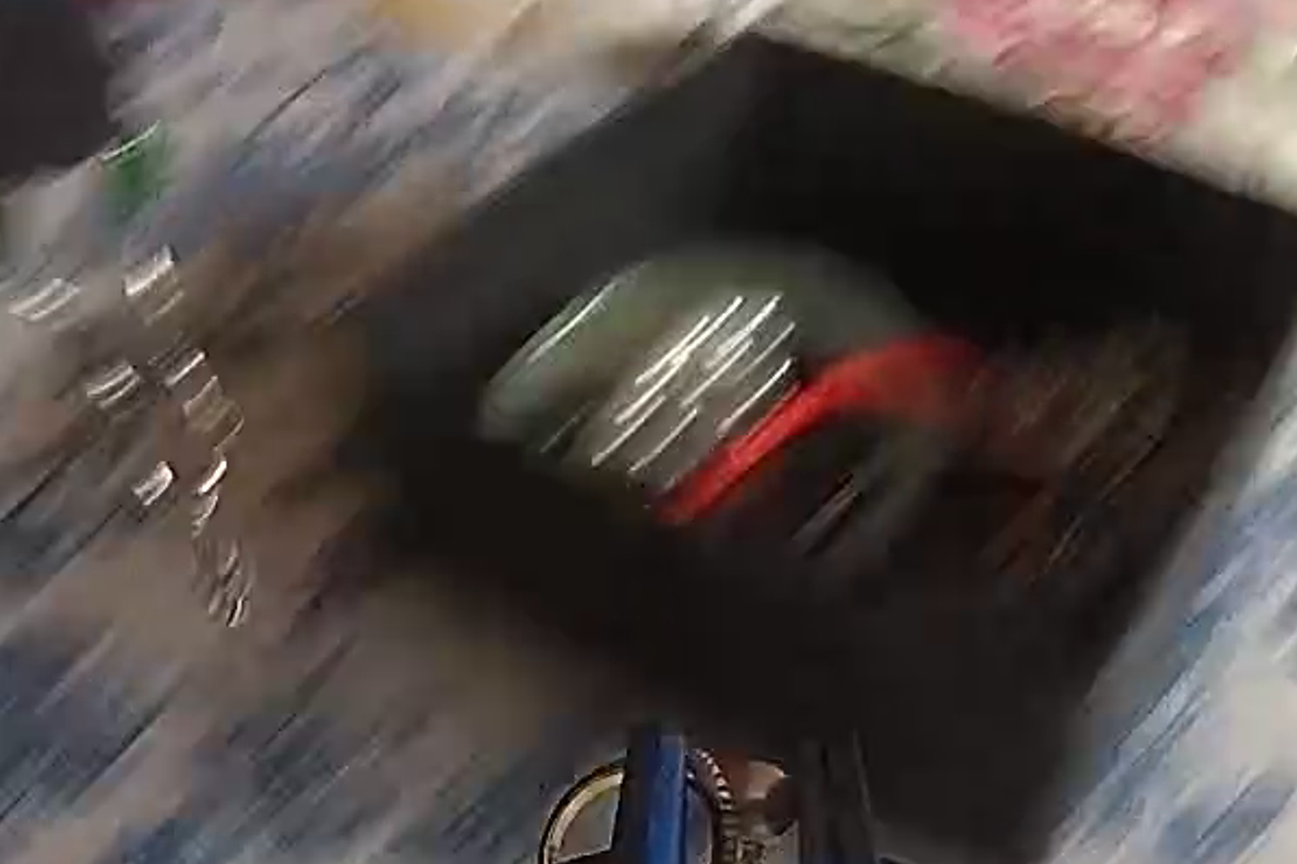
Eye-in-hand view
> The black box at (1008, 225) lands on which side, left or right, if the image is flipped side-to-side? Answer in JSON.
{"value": "left"}
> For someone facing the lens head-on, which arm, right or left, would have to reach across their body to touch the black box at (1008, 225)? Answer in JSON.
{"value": "right"}
